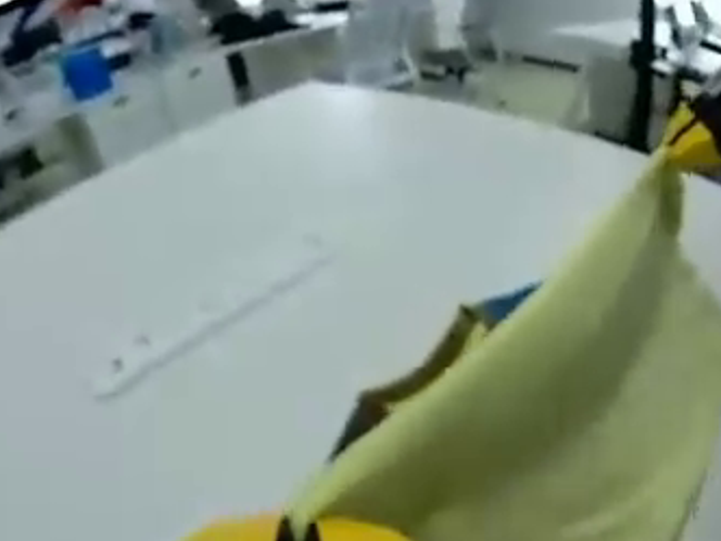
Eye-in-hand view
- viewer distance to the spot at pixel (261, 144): 74.3 cm
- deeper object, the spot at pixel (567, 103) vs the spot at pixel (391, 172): The spot at pixel (567, 103)
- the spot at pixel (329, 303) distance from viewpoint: 39.2 cm
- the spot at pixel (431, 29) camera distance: 351.9 cm
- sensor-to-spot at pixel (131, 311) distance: 41.3 cm
